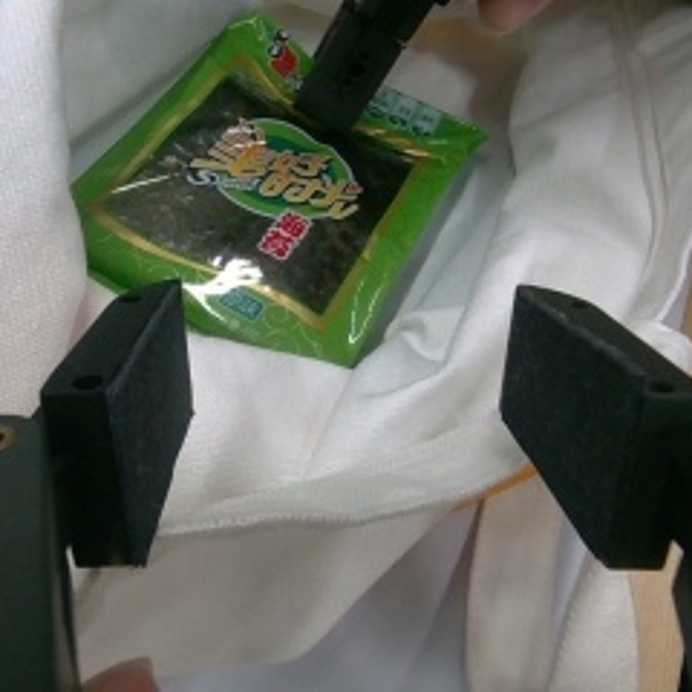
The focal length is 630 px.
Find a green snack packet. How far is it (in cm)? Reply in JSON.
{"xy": [249, 206], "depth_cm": 20.9}
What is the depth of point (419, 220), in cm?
21.4
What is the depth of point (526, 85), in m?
0.24
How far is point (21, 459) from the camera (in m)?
0.07
